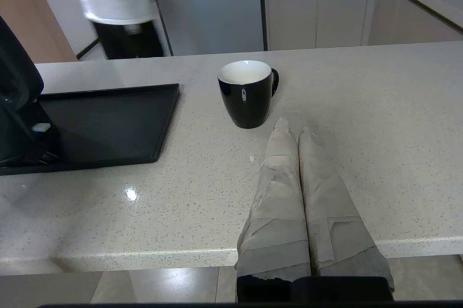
Q: To grasp the cup at pixel 247,92, what opening width is needed? Measure in meters. Tell me briefly.
A: Probably around 0.088 m.
